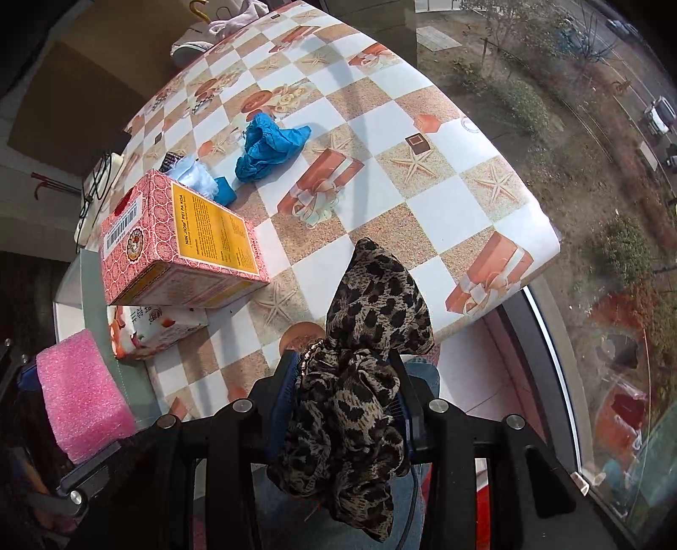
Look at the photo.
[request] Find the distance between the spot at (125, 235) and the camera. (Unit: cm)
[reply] Around 13.2 cm.
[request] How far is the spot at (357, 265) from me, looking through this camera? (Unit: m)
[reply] 0.111 m, roughly.
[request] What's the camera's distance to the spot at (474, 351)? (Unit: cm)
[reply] Maybe 72.2 cm.
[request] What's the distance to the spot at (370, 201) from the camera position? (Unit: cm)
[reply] It's 25.1 cm away.
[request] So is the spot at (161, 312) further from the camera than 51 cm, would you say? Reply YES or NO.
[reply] NO
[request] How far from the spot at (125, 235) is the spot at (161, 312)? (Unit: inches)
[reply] My estimate is 4.6 in.
